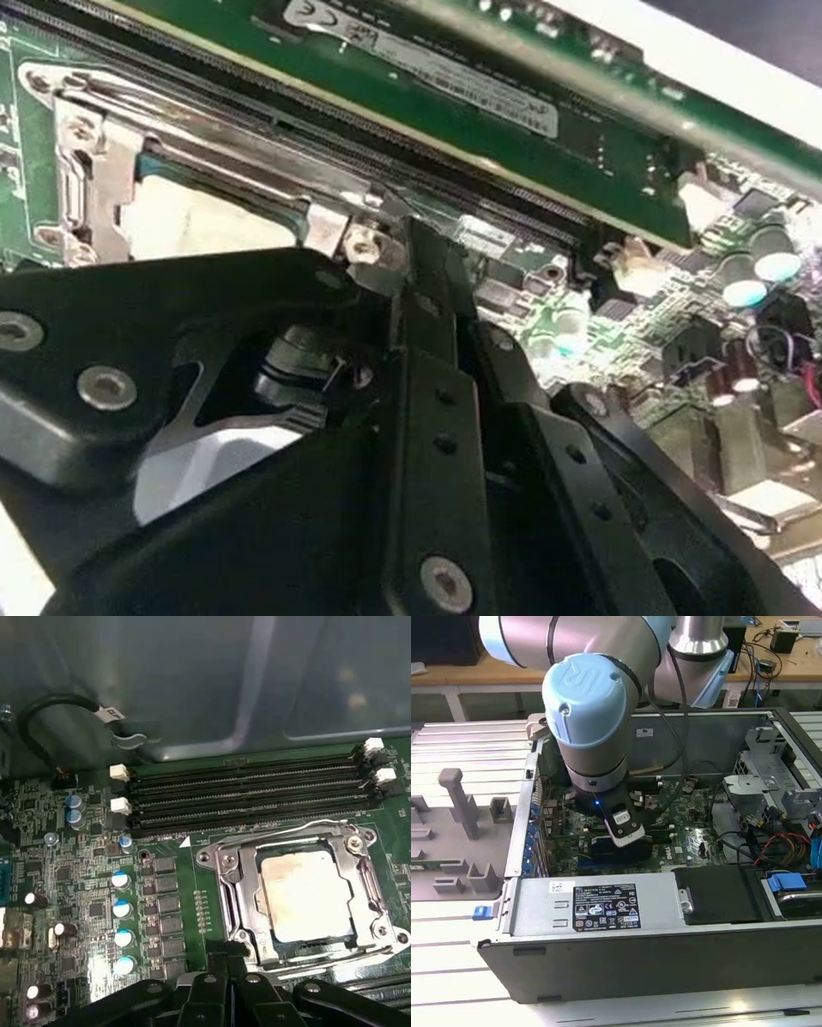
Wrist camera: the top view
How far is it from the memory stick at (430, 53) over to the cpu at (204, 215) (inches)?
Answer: 2.9 inches
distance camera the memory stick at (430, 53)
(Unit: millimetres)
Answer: 110 millimetres
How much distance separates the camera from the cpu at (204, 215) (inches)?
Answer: 6.2 inches
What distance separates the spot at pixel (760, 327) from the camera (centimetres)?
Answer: 15.4 centimetres
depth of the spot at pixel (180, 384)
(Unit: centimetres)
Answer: 9.4 centimetres
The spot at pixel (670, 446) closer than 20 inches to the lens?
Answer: yes
